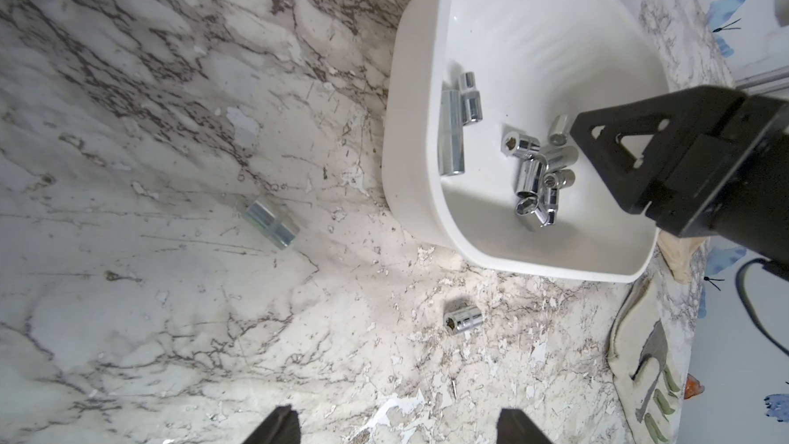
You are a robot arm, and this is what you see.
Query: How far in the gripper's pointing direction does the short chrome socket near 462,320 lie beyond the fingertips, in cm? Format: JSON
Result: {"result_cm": 11.1}
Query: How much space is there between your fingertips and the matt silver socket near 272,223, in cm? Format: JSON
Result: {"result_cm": 9.8}
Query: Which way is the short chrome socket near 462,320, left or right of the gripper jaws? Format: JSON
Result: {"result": "right"}
